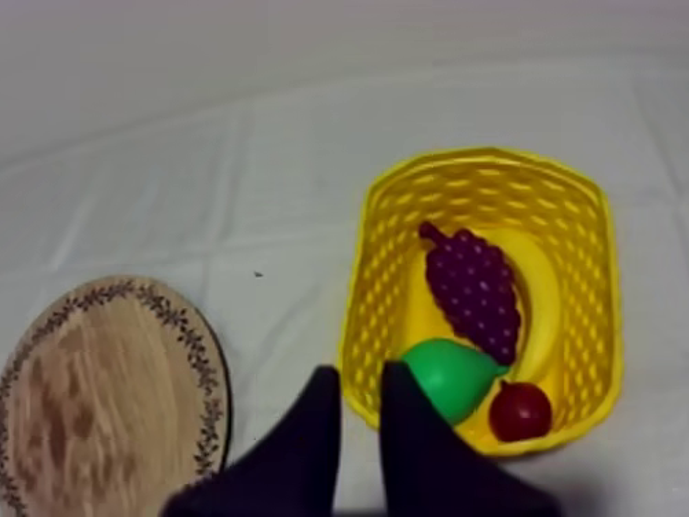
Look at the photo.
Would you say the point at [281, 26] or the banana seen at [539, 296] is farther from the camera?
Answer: the point at [281, 26]
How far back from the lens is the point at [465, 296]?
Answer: 399 millimeters
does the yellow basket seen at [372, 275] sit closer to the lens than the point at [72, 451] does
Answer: yep
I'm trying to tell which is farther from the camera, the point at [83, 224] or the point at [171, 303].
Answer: the point at [83, 224]
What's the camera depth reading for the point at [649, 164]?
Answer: 474 millimeters
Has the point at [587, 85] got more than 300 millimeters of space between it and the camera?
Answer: yep
